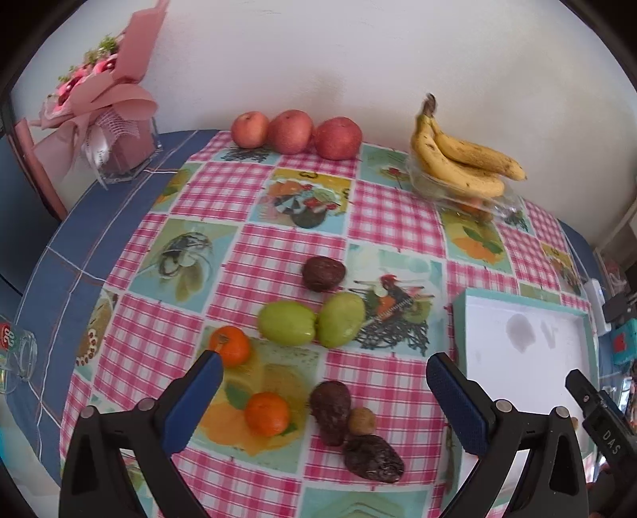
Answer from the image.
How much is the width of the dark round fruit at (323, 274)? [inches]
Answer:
1.6 inches
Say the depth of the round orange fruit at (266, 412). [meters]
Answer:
0.160 meters
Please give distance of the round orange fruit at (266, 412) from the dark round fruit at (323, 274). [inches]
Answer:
5.2 inches
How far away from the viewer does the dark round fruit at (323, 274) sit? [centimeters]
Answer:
22.8 centimeters
